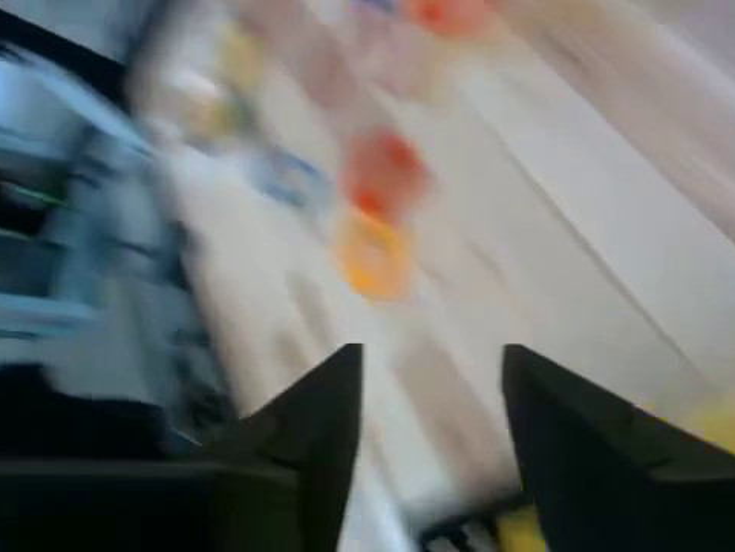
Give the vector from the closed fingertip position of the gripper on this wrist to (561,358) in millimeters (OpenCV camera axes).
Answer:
(79, 21, 128)

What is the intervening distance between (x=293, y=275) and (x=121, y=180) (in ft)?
1.105

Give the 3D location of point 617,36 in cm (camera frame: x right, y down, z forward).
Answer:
(12.3, -11.7, 23.7)

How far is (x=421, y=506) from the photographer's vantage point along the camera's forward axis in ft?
0.907

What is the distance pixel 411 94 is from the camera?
1.047 ft

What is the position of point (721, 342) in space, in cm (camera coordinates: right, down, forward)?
(14.4, 2.7, 19.5)

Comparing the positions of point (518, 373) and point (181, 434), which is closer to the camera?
point (518, 373)

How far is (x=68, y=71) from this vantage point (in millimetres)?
544

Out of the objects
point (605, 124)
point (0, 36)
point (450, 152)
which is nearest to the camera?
point (605, 124)

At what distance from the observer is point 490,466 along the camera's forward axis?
0.253m

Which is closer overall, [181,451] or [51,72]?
[181,451]

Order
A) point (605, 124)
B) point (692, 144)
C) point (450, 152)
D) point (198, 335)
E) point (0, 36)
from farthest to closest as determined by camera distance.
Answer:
point (0, 36) > point (198, 335) > point (450, 152) > point (605, 124) > point (692, 144)

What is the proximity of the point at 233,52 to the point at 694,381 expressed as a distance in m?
0.445

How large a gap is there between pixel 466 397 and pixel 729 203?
152 millimetres

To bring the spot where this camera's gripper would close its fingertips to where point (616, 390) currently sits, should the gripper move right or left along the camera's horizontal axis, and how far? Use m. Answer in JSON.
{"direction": "right", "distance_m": 0.097}

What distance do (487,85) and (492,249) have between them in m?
0.096

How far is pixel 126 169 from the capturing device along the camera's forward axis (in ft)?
1.890

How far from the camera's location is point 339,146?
356 mm

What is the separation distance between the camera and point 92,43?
1.925 feet

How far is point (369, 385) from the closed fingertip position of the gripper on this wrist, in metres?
0.209

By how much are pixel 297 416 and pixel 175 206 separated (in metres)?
0.471

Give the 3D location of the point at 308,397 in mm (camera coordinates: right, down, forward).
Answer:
(-9, 19, 78)

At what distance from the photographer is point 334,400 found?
77 millimetres

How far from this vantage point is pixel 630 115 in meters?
0.229

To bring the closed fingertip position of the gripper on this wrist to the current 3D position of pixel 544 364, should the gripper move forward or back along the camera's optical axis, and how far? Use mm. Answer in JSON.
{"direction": "back", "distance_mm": 18}

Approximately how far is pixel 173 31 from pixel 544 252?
498 mm

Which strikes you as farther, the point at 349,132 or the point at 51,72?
the point at 51,72
